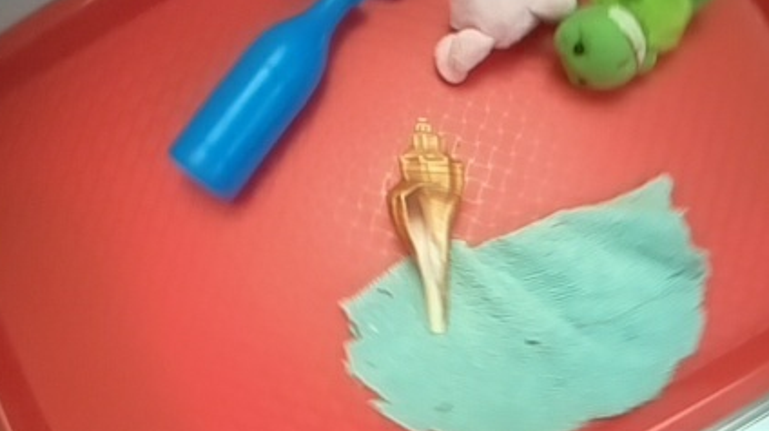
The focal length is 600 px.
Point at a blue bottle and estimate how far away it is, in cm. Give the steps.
Location: (242, 120)
Opposite edges: (244, 53), (307, 101)
Size in pixels = sqrt((307 - 244)**2 + (101 - 53)**2) = 79 px
True size ~ 3.1 cm
Depth = focal length * true size / size in pixels = 600 * 3.1 / 79 = 23.5 cm
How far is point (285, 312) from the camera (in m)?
0.254
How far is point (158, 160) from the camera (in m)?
0.258
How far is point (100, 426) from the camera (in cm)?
25.3
